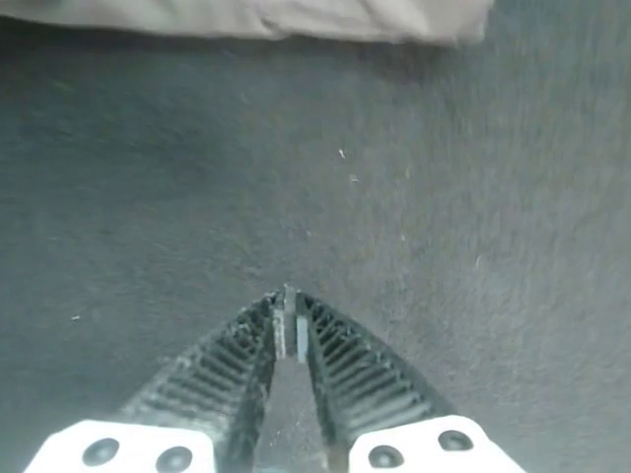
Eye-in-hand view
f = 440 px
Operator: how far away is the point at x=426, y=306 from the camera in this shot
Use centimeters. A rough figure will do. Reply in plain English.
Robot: Roughly 19 cm from the viewpoint.
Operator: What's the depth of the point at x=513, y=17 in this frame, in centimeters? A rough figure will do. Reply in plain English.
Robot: Estimated at 17 cm.
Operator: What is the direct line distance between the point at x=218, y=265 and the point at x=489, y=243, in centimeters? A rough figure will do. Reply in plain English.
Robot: 11 cm or so.
